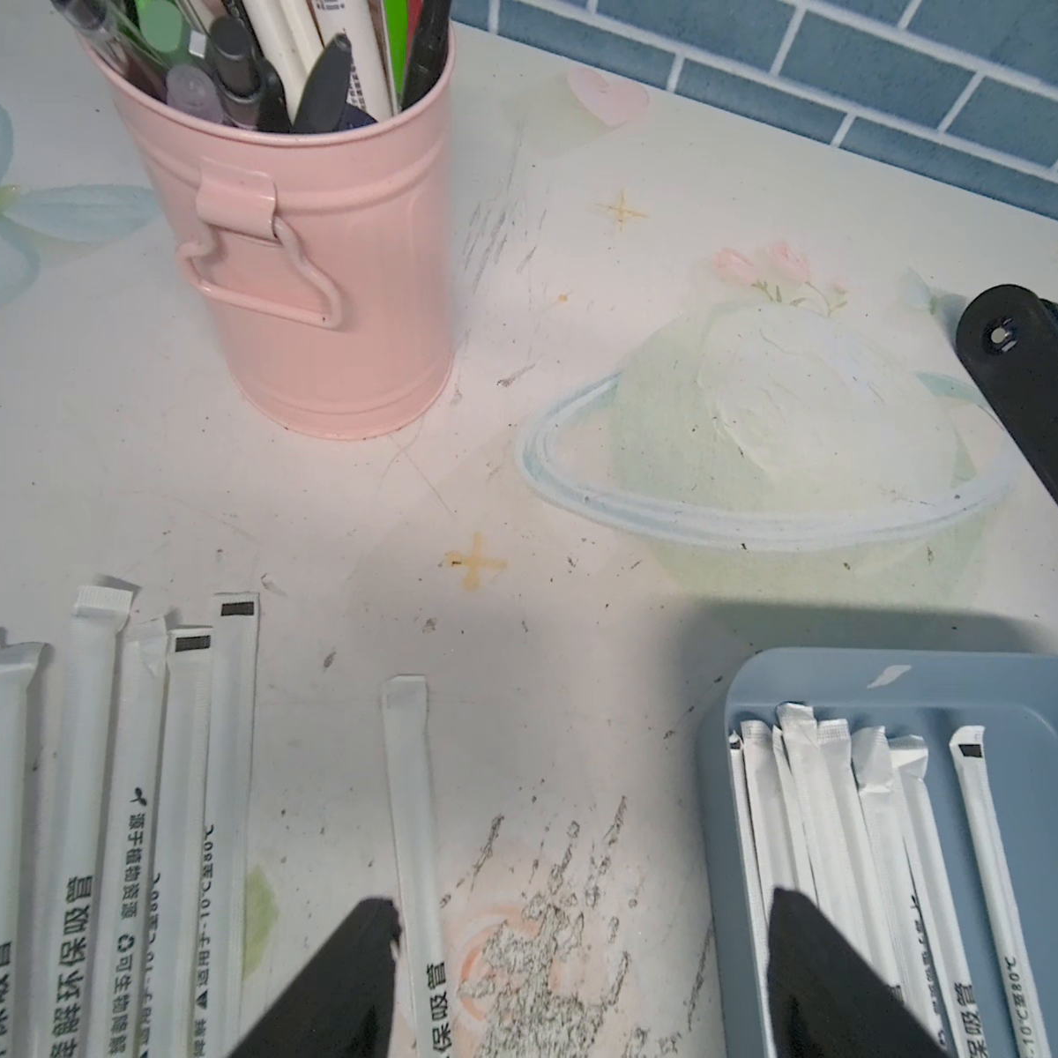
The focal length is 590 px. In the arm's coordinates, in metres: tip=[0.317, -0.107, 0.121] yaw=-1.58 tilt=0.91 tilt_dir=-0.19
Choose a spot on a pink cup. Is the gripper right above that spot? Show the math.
Pink cup: at (313, 222)
Where the gripper would land: (499, 876)
Offset right in the picture ≈ -0.069 m
Offset up in the picture ≈ 0.151 m
Picture right, in the arm's axes = (cos(yaw), sin(yaw)) = (cos(-1.58), sin(-1.58)) = (-0.009, -1.000)
Picture up, in the arm's axes = (-sin(yaw), cos(yaw)) = (1.000, -0.009)
Move = offset right × picture right + offset up × picture up = -0.069 × (-0.009, -1.000) + 0.151 × (1.000, -0.009) = (0.152, 0.068) m
New position = tip + move = (0.317, -0.107) + (0.152, 0.068) = (0.469, -0.039) m
Distance to move = √(0.152² + 0.068²) = 0.167 m
Lined up (within 0.02 m)? 0.167 ≥ 0.02, so no
